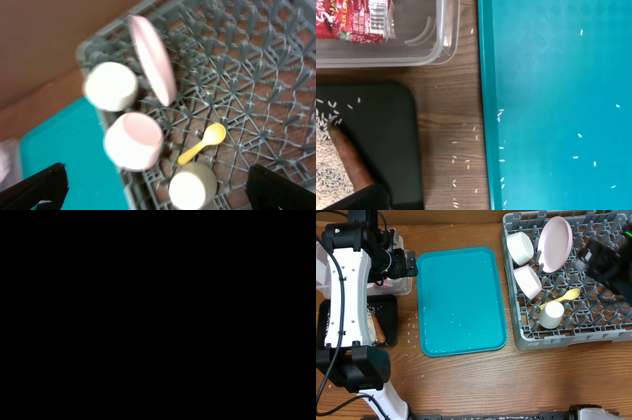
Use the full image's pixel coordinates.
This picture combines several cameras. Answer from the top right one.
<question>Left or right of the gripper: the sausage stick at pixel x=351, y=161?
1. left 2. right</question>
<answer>1</answer>
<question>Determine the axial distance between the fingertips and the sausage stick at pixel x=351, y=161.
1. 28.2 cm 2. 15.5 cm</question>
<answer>2</answer>
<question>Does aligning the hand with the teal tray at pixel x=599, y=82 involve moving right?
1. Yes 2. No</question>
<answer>1</answer>
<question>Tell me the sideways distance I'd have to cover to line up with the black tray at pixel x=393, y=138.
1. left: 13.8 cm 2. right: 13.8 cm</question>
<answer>1</answer>
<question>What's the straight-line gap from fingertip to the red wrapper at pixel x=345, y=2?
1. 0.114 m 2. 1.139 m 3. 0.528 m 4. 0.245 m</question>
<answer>4</answer>
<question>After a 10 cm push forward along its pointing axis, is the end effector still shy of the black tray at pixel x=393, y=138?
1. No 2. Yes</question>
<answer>2</answer>
